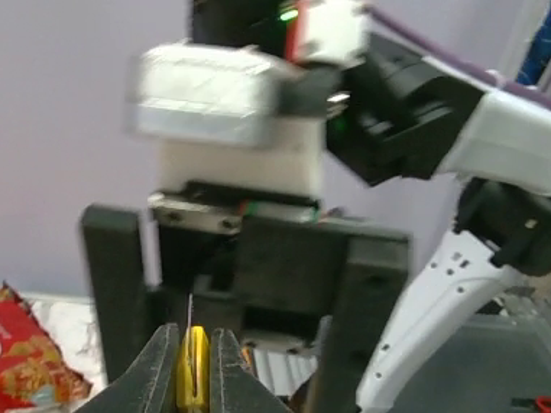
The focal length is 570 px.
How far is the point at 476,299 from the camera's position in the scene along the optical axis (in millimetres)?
504

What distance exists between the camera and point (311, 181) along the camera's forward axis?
0.672 feet

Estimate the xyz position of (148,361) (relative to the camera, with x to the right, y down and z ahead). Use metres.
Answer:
(-0.026, 0.032, 0.111)

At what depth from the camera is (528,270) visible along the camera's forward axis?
1.590 feet

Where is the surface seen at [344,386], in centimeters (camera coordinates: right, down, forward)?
(2.6, 6.8, 21.0)

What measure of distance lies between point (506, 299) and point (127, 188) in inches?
27.15

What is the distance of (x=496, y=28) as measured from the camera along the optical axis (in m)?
0.742

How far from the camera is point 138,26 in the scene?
2.073 feet

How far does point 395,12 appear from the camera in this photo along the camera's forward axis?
0.707m

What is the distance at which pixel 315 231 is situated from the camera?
0.665 ft

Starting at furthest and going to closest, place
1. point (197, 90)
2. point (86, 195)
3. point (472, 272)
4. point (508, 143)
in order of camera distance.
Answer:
point (86, 195)
point (472, 272)
point (508, 143)
point (197, 90)

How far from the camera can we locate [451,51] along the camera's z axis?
0.747 meters

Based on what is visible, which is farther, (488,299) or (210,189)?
(488,299)

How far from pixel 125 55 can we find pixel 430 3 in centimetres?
36.1

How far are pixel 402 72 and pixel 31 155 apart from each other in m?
0.530

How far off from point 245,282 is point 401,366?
346mm

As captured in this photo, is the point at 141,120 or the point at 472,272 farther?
the point at 472,272

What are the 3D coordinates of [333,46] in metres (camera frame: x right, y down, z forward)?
(0.021, -0.059, 0.222)

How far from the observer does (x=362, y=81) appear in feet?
0.960

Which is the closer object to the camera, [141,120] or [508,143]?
[141,120]

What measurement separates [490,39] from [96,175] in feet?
1.704

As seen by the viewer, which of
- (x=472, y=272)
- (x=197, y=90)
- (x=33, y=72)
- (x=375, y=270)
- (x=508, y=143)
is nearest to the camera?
(x=197, y=90)

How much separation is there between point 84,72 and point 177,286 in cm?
48.0
